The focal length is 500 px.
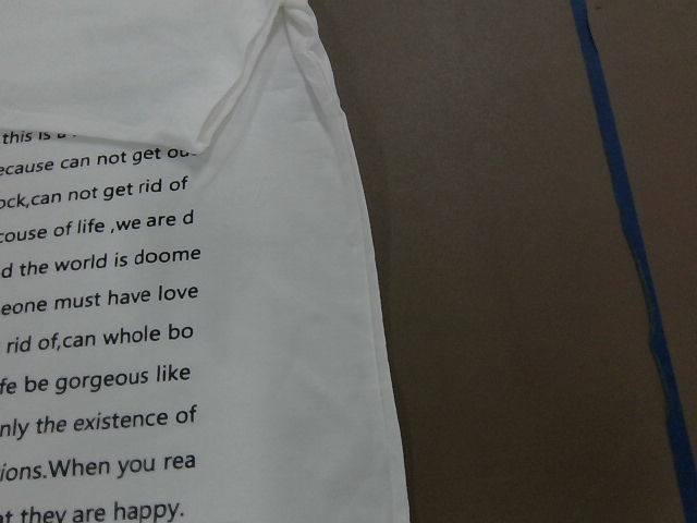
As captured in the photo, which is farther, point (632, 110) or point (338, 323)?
point (632, 110)

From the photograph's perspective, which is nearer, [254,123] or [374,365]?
[374,365]

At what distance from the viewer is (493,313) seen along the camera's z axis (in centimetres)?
27.5

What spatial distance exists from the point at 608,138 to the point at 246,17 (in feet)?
0.80

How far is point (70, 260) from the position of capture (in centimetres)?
29.5

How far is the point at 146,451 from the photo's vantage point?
0.861ft

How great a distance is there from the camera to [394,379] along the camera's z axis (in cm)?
26.8

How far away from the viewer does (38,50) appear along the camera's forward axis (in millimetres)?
337

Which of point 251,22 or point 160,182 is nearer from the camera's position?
point 160,182

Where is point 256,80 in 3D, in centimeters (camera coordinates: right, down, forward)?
(-6.0, -11.6, 32.4)

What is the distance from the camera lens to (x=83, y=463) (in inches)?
10.33

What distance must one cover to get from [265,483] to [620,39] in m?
0.34

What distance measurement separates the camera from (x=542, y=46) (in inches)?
12.65

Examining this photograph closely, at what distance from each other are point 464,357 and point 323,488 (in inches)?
3.87

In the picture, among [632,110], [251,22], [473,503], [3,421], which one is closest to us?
[473,503]

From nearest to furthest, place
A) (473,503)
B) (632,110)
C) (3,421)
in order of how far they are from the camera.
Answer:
1. (473,503)
2. (3,421)
3. (632,110)

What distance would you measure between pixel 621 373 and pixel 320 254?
0.17 metres

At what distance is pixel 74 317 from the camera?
0.28 metres

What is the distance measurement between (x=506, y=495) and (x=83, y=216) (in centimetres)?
28.3

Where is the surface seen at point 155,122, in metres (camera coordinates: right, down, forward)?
(-0.122, -0.086, 0.315)

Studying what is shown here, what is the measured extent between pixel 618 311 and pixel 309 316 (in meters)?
0.17

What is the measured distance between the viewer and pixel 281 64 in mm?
326

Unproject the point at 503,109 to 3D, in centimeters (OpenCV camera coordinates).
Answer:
(9.5, -9.3, 31.0)
